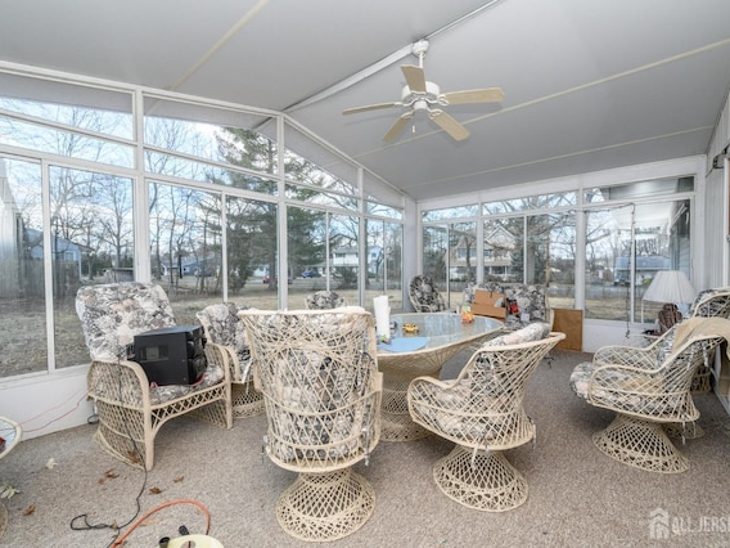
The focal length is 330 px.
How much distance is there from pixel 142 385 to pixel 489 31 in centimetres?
359

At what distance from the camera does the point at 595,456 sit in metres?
2.20

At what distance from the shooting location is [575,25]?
96.9 inches

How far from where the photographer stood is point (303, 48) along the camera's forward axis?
287 cm

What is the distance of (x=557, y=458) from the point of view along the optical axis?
7.16ft

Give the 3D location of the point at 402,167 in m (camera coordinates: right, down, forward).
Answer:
(0.60, -1.66, 5.22)

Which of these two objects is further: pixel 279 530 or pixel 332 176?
pixel 332 176

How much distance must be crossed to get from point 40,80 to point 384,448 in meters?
4.04

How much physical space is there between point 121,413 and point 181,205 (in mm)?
2084

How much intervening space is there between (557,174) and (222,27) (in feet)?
14.9

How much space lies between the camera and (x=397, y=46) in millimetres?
2878

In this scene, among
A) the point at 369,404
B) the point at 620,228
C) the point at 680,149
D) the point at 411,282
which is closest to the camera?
the point at 369,404

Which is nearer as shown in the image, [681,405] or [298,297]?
[681,405]

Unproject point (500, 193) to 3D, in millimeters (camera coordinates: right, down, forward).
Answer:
(2299, -1357, 5589)

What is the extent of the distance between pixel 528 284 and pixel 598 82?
9.33 feet

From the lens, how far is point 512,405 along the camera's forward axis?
1.70 meters

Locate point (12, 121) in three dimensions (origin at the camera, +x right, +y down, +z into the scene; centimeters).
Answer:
(-276, -119, 270)

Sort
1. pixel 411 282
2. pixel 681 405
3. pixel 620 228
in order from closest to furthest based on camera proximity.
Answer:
pixel 681 405 → pixel 620 228 → pixel 411 282

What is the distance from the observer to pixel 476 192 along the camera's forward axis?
5.84 metres

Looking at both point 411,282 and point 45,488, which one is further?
point 411,282

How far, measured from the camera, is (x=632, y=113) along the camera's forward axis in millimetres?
3330

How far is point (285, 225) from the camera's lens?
4469 millimetres

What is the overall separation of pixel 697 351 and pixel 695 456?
3.14 feet
